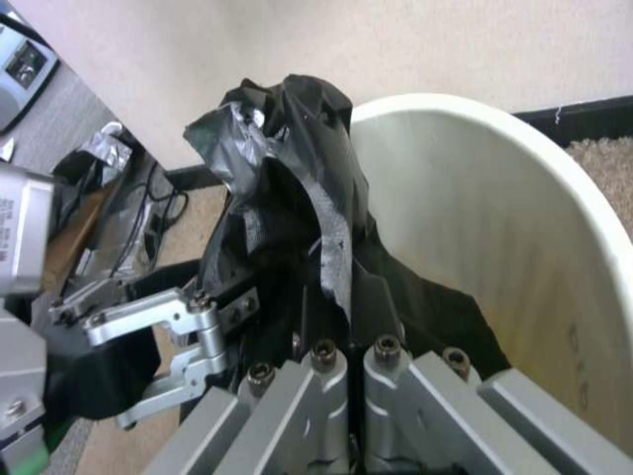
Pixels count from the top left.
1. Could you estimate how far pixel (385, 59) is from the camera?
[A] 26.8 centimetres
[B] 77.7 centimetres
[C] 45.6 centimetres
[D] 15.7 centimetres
C
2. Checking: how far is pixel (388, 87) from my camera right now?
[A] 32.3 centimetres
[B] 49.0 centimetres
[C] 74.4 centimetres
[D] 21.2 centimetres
B
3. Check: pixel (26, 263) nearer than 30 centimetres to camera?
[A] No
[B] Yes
B
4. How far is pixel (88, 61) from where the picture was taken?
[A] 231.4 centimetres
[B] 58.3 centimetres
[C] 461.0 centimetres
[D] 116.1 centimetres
B
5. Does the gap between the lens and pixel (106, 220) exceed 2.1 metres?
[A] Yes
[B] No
B
